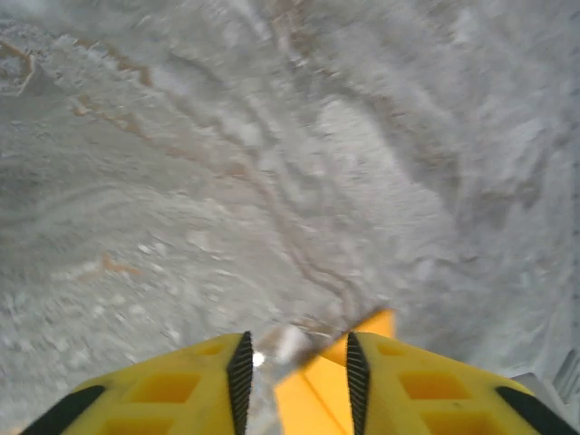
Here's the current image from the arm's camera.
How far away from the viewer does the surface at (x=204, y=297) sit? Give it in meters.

That's 0.149 meters.

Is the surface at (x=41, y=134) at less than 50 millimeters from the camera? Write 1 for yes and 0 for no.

0

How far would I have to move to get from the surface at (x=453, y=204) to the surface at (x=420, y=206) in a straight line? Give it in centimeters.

Straight line: 5.2 centimeters.

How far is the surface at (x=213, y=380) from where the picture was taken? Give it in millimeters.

Approximately 65 millimeters.

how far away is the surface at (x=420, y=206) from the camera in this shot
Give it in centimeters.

The surface at (x=420, y=206) sits about 25.9 centimeters away.

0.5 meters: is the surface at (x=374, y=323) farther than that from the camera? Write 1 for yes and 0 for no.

0

